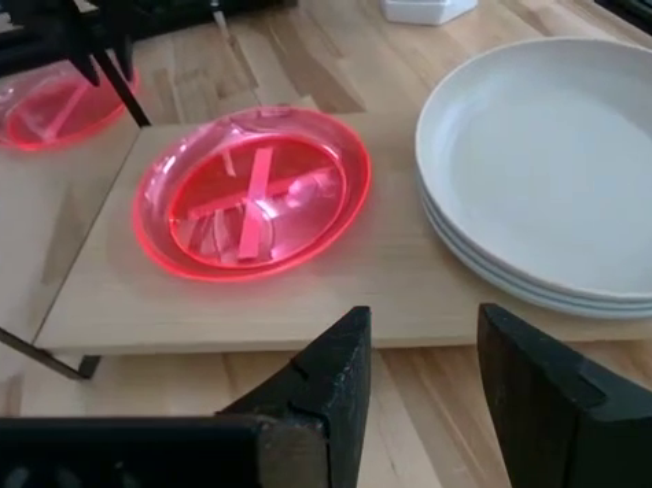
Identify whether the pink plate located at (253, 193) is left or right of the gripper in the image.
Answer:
left
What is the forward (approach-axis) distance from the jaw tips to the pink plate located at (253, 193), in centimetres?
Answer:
20.6
